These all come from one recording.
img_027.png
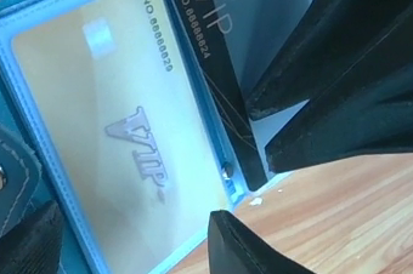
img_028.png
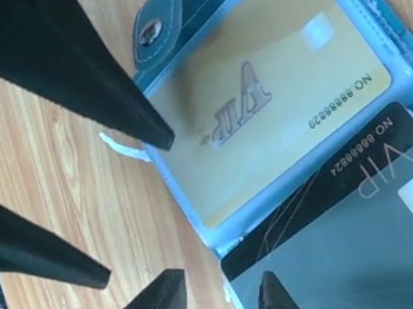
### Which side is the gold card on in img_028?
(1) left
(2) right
2

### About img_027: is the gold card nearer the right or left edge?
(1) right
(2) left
2

